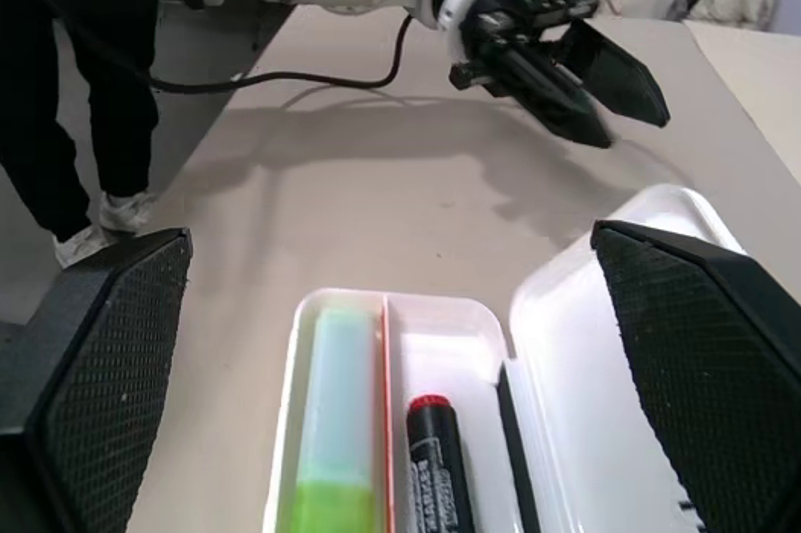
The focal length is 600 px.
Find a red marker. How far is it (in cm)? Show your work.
Position in the image: (438, 485)
Endpoints: (412, 491), (465, 484)
Apparent size = sqrt((465 - 412)**2 + (491 - 484)**2) = 53 px
True size ~ 1.9 cm
Distance from the camera = focal length * true size / apparent size = 600 * 1.9 / 53 = 21.5 cm
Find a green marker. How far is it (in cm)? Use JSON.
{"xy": [338, 457], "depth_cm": 21.3}
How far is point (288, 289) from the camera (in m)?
0.295
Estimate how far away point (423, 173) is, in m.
0.382
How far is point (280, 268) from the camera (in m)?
0.305
